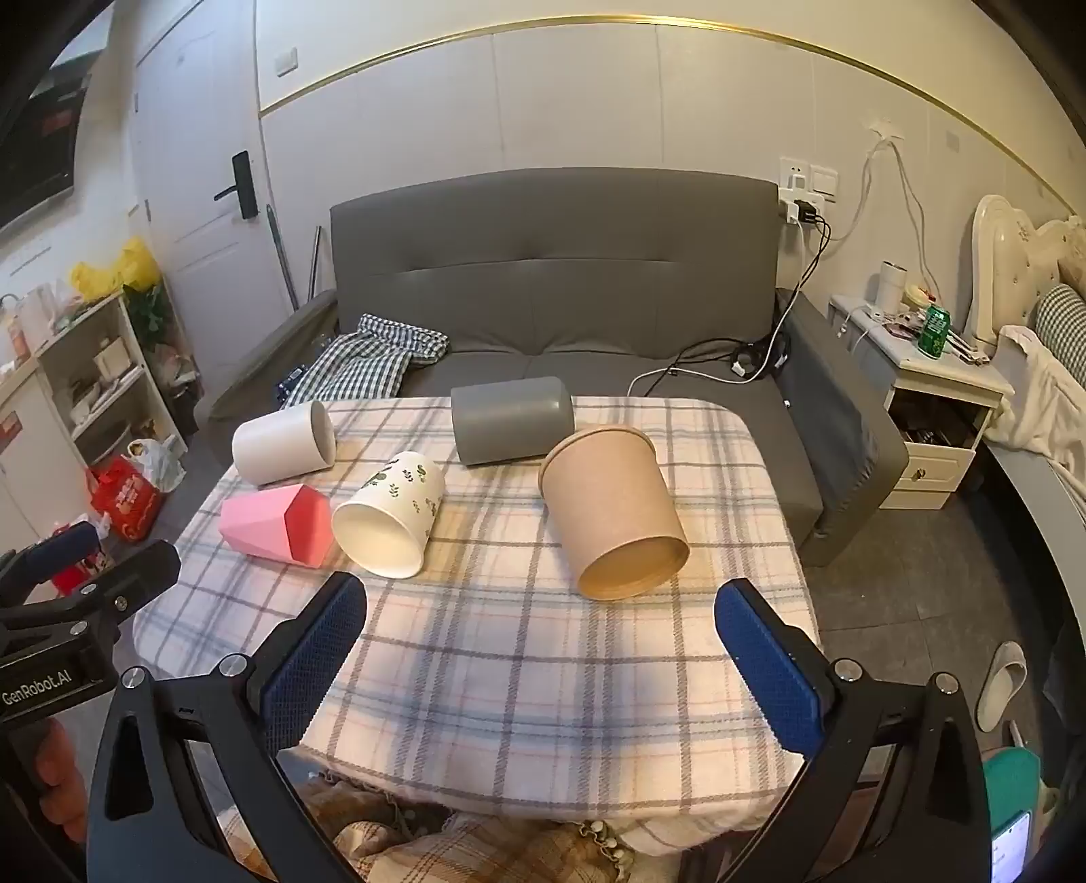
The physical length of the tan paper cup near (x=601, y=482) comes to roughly 0.116 meters.
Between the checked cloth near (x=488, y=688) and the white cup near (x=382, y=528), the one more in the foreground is the checked cloth.
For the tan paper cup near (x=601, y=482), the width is 0.074 meters.
